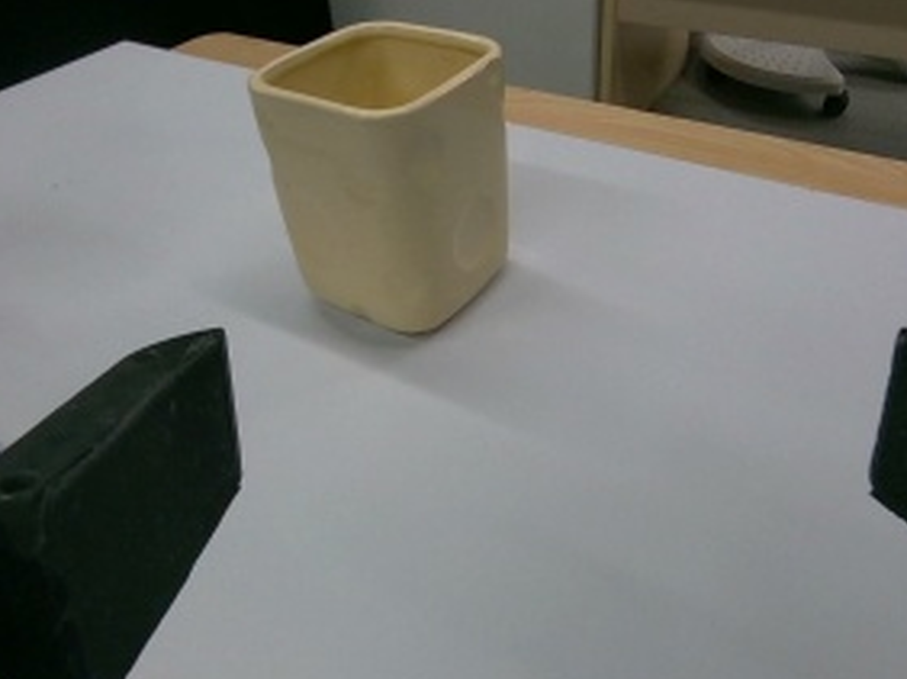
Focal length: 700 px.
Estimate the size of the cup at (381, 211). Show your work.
Physical size ~ 13.4 cm
Edges: (373, 23), (386, 325)
Apparent size = sqrt((386 - 373)**2 + (325 - 23)**2) = 302 px
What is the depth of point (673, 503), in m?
0.24
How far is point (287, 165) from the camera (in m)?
0.28
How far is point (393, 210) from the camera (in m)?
0.26
